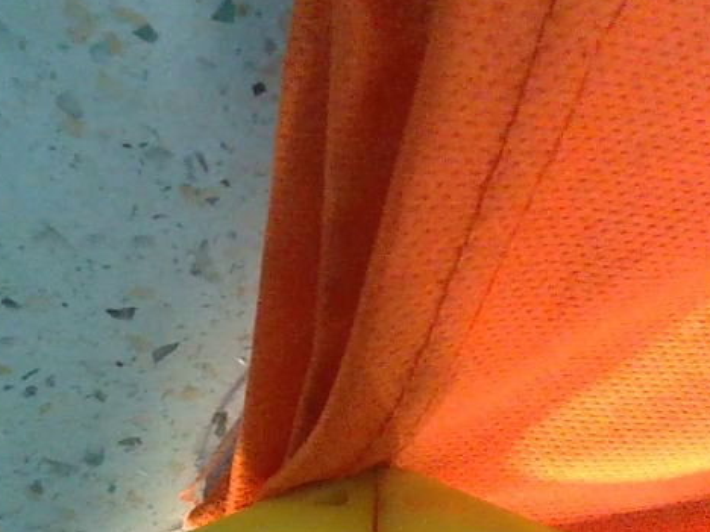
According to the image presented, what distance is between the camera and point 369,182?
7.1 centimetres

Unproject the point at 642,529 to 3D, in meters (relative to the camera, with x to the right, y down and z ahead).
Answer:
(0.058, 0.053, 0.116)

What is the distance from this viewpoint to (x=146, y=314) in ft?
0.244

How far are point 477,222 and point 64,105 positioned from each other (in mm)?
47

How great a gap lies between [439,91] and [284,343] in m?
0.037

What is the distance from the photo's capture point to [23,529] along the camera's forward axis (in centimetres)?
8.1

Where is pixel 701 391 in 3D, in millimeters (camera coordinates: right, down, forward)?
(59, 21, 97)

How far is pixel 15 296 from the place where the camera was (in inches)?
2.71

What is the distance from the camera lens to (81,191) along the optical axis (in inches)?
2.63

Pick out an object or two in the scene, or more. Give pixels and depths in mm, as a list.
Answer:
- inside-out t-shirt (610, 223): 79 mm

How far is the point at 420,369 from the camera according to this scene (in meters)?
0.076

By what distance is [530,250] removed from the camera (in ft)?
0.255

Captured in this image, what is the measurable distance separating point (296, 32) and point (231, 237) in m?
0.025

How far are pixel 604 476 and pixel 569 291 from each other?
42 millimetres

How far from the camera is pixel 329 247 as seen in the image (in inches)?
2.89
